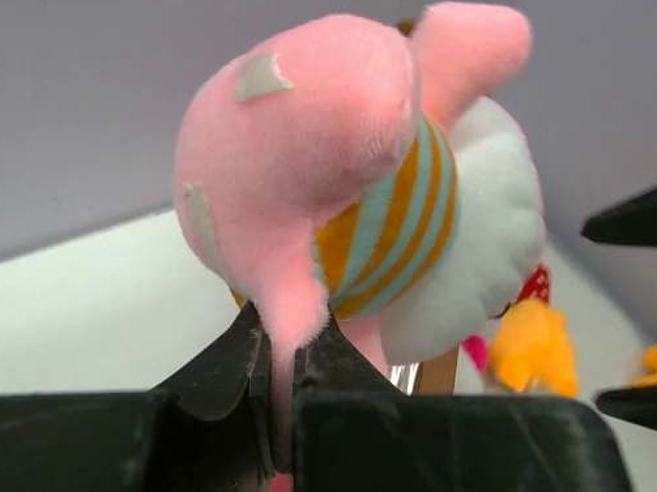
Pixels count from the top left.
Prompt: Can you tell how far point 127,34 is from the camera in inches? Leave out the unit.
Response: 18.8

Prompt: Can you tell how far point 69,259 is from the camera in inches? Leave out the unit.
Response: 24.3

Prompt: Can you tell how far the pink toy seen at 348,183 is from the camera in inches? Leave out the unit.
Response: 4.1

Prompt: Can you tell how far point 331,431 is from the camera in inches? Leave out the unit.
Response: 1.4

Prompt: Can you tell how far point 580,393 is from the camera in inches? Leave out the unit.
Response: 25.1

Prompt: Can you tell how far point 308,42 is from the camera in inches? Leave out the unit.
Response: 4.0

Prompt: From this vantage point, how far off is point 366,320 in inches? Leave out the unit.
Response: 6.4

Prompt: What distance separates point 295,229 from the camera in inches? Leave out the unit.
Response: 4.4

